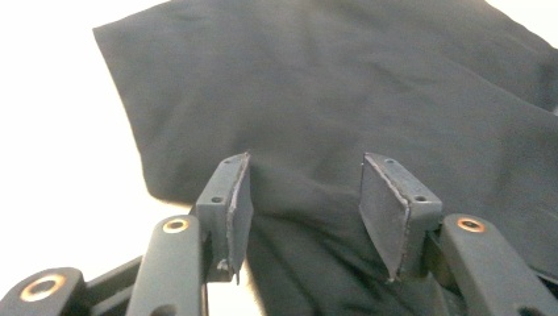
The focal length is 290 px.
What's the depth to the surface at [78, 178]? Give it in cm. around 14.1 cm
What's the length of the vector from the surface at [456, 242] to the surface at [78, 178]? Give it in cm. around 16.0 cm
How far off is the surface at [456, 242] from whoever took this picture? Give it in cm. around 5.9 cm
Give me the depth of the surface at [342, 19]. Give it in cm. around 23.0 cm
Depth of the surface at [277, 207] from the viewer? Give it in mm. around 130 mm
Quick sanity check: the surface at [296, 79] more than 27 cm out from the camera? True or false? false
